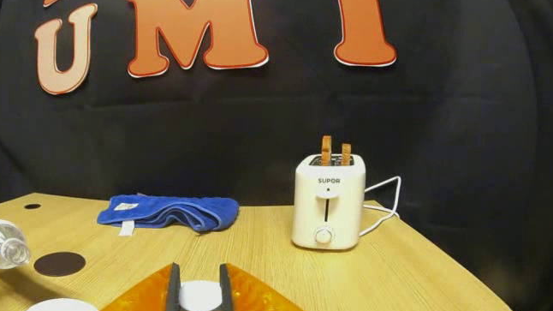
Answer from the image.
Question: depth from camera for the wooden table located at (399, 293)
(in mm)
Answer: Looks like 283 mm.

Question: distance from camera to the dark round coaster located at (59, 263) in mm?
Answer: That's 314 mm.

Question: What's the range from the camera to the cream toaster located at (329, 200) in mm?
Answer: Roughly 405 mm.

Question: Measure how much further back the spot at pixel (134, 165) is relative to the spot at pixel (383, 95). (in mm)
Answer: The spot at pixel (134, 165) sits 106 mm further back.

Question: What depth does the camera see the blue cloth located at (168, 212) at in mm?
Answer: 544 mm, roughly.

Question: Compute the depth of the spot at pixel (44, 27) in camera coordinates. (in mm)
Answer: That's 552 mm.

